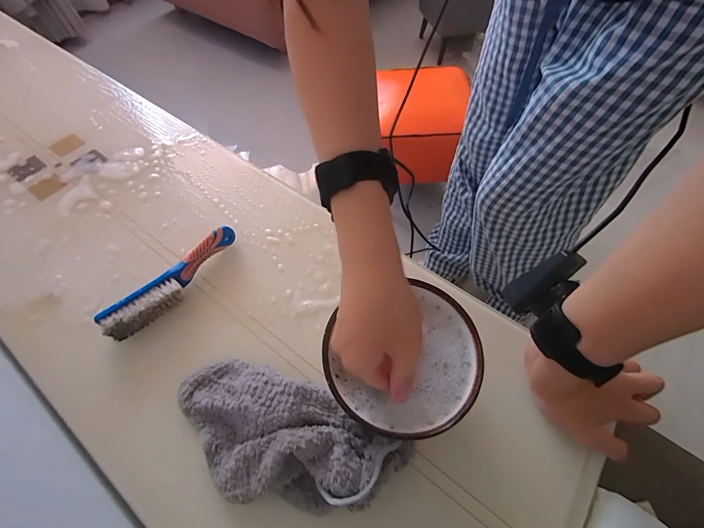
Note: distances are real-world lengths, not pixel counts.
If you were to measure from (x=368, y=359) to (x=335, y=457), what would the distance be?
0.297 ft

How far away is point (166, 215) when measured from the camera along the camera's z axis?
44.6cm

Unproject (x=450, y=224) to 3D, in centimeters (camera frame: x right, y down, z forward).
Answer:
(22.4, -9.0, 75.3)

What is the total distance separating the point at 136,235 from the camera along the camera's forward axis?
1.409 feet

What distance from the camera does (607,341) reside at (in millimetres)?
224

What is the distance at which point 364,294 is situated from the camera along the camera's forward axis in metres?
0.23

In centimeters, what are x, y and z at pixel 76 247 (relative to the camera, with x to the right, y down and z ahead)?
(-33.9, -2.1, 42.5)

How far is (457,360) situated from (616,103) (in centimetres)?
30.7

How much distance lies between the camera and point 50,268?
16.11 inches

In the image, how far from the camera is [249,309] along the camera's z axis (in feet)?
1.24

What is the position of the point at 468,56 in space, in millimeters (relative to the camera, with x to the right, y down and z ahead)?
(565, -1000, 1590)

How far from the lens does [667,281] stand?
17.9 cm

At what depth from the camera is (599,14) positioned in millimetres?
330

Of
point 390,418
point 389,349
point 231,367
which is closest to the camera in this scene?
point 389,349

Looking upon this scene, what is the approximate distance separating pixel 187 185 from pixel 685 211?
509mm

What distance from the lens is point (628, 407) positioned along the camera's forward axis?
11.67 inches

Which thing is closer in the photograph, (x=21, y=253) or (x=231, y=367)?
(x=231, y=367)

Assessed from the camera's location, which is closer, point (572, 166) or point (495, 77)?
point (572, 166)

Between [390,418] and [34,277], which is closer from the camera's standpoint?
[390,418]

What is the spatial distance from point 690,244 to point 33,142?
2.532 ft

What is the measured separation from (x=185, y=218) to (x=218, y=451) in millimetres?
282

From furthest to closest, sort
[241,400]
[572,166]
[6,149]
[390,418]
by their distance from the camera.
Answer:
[6,149] > [572,166] > [241,400] > [390,418]

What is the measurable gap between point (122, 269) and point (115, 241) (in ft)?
0.16
